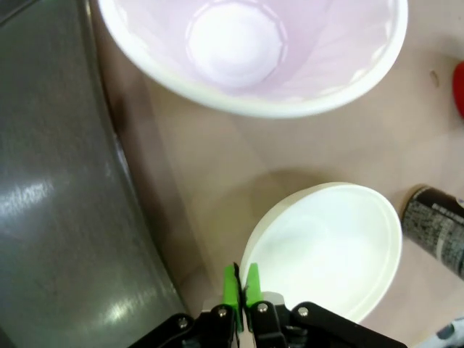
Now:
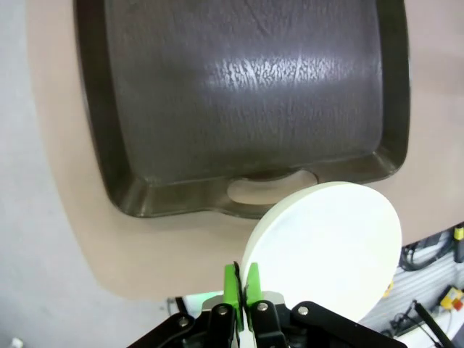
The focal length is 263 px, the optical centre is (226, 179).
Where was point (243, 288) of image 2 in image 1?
on the gripper
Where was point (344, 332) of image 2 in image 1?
on the gripper
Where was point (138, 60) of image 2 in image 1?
out of view
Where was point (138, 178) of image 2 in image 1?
out of view
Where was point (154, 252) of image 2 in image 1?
out of view
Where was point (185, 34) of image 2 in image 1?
out of view
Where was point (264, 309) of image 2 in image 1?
on the gripper
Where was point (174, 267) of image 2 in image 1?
out of view
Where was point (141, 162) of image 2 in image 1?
out of view
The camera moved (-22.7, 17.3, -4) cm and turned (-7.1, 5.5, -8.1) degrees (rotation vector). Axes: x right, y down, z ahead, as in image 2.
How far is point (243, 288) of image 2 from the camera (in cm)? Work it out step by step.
In image 1: it moves with the camera, so can't triangulate
Depth: about 11.8 cm
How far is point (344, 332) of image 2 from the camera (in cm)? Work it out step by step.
In image 1: it moves with the camera, so can't triangulate
Depth: about 7.5 cm
